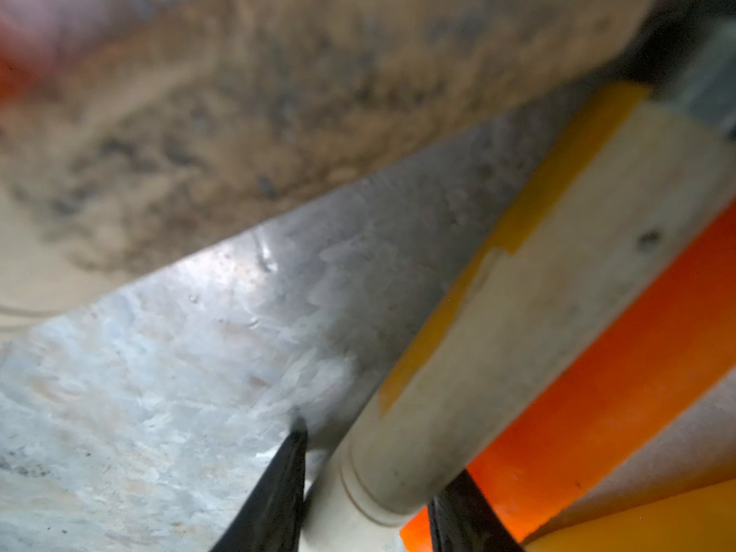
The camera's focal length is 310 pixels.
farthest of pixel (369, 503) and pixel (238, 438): pixel (238, 438)
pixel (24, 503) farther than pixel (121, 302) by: 2 in
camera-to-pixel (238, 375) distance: 3 in
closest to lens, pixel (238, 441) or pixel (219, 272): pixel (219, 272)
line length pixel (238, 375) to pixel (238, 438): 1 in
